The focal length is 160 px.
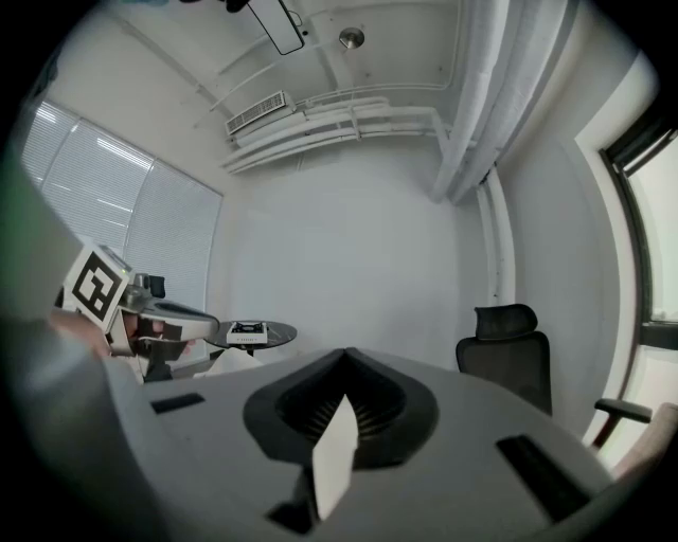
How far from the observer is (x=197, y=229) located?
5.572 ft

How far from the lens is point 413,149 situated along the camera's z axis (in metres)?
1.611

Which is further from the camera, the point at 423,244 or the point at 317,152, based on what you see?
the point at 317,152

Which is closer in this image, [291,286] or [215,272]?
[291,286]

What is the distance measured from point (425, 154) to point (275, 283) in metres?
2.399

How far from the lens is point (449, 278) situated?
1.326 m

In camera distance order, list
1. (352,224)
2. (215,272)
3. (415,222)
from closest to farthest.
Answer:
(415,222) → (352,224) → (215,272)

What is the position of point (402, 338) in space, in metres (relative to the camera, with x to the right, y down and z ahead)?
(0.554, 0.653, 1.371)

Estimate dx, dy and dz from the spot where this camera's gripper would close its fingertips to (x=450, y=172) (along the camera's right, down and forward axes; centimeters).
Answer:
(84.5, -80.2, 88.3)

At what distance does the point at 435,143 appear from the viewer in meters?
1.546

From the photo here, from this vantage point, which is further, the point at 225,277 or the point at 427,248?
the point at 225,277

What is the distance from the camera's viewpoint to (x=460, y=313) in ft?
4.100

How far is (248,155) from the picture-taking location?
184.3cm

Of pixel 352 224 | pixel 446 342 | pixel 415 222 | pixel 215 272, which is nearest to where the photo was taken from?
pixel 446 342

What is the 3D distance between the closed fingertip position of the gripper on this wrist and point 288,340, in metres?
1.193

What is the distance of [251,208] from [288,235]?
3.089 feet

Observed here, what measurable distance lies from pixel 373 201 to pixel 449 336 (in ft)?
5.090

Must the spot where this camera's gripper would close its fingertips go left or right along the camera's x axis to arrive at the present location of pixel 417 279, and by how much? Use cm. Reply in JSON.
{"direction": "right", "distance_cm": 70.9}

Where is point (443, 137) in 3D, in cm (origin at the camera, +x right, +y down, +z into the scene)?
(84.1, -110.0, 97.6)

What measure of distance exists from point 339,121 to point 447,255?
177.2cm

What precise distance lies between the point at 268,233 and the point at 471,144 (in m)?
2.388

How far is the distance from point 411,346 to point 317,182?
2146mm

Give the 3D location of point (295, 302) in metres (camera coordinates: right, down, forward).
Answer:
(-0.532, 0.380, 1.723)

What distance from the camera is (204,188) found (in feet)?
5.637

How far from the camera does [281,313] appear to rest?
68.91 inches

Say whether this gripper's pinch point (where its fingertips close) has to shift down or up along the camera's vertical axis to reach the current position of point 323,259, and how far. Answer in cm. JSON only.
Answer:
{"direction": "up", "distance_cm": 14.4}

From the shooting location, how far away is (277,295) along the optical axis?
70.89 inches
